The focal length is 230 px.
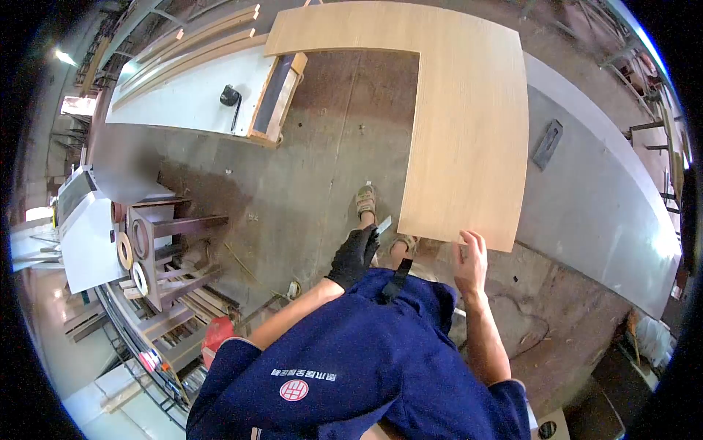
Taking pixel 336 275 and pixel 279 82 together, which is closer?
pixel 336 275

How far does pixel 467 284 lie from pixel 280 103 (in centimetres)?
127.2

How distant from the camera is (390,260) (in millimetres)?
1302

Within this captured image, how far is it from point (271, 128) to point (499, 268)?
1682 mm

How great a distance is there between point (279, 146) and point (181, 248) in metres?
1.377

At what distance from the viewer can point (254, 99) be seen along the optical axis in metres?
0.579

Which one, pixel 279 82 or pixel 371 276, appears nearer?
pixel 371 276

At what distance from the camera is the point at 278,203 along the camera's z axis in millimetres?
1482

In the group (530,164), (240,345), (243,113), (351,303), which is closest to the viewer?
(240,345)

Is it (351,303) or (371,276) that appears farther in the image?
(371,276)

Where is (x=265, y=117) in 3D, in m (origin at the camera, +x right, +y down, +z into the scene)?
(-0.299, -0.346, 0.662)

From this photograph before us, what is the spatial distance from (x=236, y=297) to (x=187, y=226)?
786 mm

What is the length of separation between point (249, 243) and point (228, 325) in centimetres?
70.2

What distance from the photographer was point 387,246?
1.346 m

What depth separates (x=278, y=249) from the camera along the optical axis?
153.7 centimetres

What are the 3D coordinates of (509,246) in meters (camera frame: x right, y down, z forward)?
(0.416, 0.070, 0.495)

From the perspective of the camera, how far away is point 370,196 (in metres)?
1.309

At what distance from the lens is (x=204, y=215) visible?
1.607 meters

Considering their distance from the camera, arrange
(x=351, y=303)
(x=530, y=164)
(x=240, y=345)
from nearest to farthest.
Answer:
1. (x=240, y=345)
2. (x=351, y=303)
3. (x=530, y=164)

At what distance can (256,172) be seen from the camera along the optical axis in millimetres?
1508

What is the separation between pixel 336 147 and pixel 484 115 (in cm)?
99.7

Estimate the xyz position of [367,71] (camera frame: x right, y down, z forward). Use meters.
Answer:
(0.091, -0.959, 1.235)

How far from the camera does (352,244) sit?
531mm
